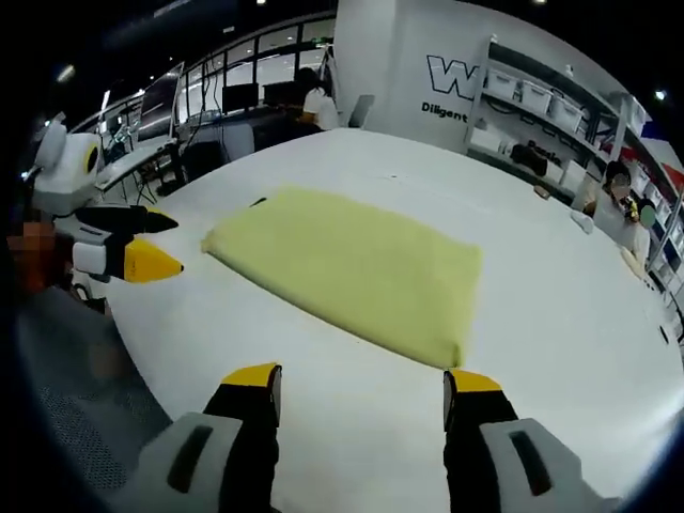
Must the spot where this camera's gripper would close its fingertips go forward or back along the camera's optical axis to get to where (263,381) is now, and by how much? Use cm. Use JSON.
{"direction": "back", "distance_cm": 4.3}

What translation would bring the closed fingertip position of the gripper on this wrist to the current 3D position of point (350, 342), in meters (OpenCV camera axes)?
(-0.015, 0.014, 0.074)

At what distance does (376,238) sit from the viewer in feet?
1.013

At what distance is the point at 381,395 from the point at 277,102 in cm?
385.6

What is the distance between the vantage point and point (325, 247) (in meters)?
0.287

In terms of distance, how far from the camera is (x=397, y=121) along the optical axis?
2.221 meters

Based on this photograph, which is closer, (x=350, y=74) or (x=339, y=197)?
(x=339, y=197)

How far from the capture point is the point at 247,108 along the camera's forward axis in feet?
6.987

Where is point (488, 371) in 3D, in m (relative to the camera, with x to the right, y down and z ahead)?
(0.135, 0.104, 0.179)

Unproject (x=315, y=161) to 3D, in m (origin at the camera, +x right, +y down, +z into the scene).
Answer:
(-0.103, -0.285, 0.558)

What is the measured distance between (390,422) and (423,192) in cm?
44.1

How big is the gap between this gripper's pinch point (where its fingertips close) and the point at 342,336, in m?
0.082

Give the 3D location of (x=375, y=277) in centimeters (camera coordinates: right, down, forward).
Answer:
(2.5, 1.2, 26.1)

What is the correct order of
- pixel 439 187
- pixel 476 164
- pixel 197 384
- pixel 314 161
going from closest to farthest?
pixel 197 384
pixel 439 187
pixel 314 161
pixel 476 164

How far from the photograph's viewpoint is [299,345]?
19.4cm

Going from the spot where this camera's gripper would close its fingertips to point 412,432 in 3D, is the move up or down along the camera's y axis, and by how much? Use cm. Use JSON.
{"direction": "down", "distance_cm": 7.7}

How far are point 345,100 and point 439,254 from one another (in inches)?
103.42

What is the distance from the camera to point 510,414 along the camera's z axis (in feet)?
0.182

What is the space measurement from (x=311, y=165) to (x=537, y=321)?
0.586 m

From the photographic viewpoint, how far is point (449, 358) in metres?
0.190

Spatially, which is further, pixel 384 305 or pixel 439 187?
pixel 439 187

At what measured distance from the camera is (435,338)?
0.208 m

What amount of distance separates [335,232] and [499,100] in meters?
2.297

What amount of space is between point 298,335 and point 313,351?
0.022 m

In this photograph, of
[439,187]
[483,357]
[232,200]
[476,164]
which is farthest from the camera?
[476,164]

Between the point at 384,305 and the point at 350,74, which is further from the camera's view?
the point at 350,74

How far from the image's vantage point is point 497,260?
1.014 ft
